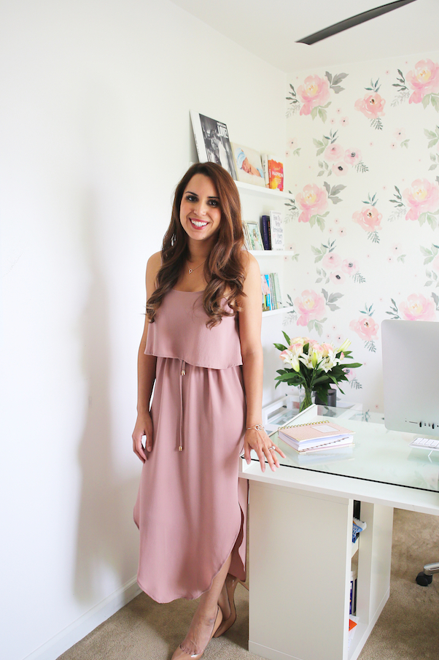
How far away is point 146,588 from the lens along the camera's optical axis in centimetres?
193

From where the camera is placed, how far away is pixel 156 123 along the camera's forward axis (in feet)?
7.93

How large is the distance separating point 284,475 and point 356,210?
83.2 inches

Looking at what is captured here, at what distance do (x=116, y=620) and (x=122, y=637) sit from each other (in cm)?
12

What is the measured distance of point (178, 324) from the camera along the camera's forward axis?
1874mm

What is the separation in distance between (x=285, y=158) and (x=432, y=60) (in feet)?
3.30

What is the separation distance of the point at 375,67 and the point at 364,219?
873 mm

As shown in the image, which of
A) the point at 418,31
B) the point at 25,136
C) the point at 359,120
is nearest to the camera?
the point at 25,136

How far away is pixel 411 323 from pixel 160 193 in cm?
132

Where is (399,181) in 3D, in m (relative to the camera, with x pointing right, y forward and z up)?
(1.07, 3.25, 0.88)

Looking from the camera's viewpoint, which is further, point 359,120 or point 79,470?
point 359,120

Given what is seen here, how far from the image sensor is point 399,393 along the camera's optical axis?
5.58 feet

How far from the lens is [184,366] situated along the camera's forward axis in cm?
188

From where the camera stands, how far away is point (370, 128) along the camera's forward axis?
3.30 meters

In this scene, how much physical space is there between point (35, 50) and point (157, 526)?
5.36ft

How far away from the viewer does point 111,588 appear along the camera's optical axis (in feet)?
7.56

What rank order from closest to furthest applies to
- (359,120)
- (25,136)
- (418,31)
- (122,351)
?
(25,136) → (122,351) → (418,31) → (359,120)

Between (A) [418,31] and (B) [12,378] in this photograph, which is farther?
(A) [418,31]

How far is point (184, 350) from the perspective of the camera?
186 cm

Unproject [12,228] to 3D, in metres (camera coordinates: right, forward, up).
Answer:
(-0.66, 1.81, 0.32)

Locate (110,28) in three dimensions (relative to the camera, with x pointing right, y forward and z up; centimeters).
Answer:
(-41, 214, 115)

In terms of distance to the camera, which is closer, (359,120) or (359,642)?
(359,642)

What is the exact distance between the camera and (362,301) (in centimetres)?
344
